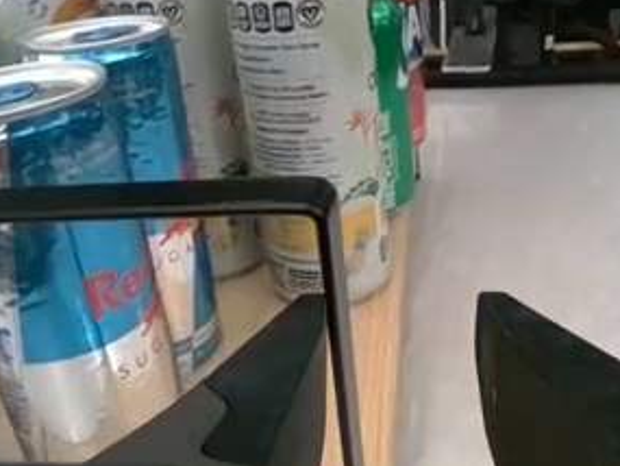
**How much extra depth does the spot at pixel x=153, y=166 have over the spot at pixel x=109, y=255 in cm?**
4.7

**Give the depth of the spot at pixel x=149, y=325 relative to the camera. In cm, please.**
21.9

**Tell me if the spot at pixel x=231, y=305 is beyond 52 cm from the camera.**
no

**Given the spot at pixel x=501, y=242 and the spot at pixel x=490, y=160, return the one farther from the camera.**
spot at pixel x=490, y=160

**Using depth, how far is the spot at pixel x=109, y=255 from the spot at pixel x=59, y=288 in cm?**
1.6

